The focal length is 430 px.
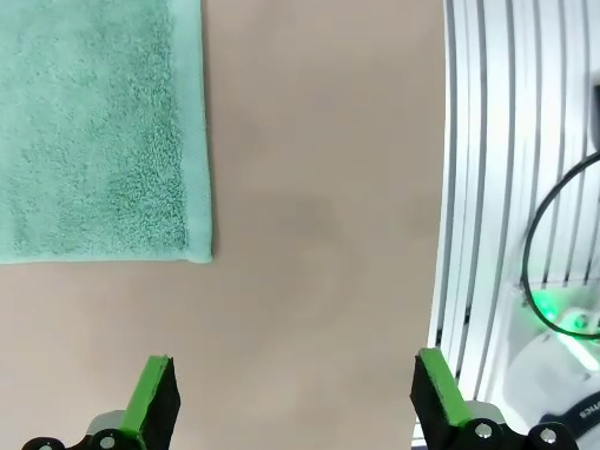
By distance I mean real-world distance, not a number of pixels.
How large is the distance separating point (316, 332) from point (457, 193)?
0.670 ft

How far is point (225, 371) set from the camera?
0.986ft

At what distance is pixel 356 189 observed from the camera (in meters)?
0.25

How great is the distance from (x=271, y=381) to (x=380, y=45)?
239 millimetres

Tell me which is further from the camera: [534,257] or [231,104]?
[534,257]

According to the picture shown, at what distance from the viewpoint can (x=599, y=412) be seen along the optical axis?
30.2 centimetres

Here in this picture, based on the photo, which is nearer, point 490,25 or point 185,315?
point 185,315

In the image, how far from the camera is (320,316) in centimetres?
28.1

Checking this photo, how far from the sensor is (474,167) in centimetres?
38.2

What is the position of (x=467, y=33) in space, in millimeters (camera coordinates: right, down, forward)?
(151, -175, 341)

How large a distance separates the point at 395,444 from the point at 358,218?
203 mm

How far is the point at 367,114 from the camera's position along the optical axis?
237mm

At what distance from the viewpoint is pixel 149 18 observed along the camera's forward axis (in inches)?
8.69

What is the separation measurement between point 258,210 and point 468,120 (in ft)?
0.75

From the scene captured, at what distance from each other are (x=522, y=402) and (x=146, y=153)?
0.45 meters

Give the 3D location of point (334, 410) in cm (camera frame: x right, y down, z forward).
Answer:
(2.7, 14.3, 30.9)

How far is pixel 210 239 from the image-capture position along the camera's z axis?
26.6 centimetres

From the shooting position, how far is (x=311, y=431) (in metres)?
0.32

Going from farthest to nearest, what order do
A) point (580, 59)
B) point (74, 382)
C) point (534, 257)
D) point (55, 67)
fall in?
point (534, 257) > point (580, 59) > point (74, 382) > point (55, 67)

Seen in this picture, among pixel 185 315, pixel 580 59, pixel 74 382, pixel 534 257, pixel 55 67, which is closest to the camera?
pixel 55 67

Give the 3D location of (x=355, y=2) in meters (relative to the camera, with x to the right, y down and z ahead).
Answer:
(0.031, -0.124, 0.216)

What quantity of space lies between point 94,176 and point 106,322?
0.11 metres

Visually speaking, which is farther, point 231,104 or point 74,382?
point 74,382
